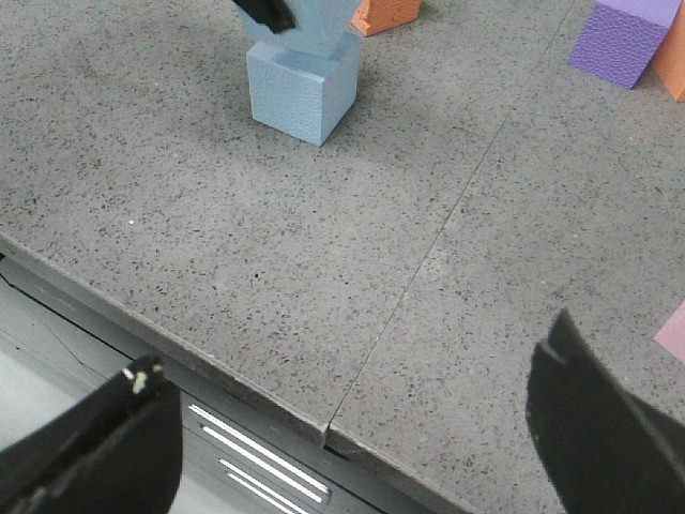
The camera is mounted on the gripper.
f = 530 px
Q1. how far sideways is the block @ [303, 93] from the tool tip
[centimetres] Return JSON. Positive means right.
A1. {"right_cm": -3.0}

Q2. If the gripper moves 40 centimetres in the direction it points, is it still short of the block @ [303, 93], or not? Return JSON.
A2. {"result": false}

